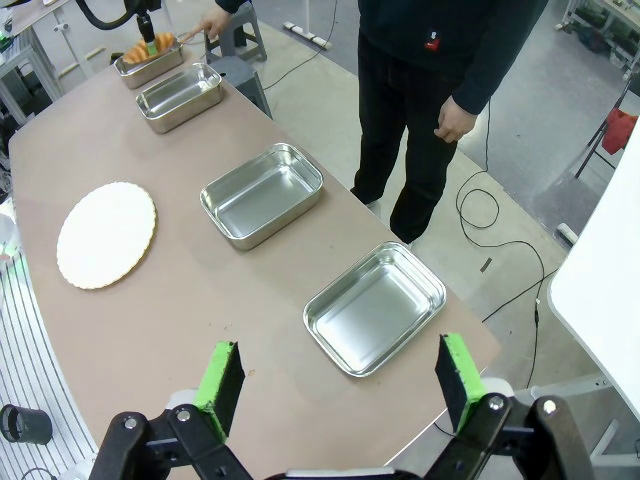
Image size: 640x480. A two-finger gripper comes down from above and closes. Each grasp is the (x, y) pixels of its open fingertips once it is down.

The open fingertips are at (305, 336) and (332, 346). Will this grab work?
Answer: No

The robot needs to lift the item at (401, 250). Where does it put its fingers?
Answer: [[395, 325], [424, 342]]

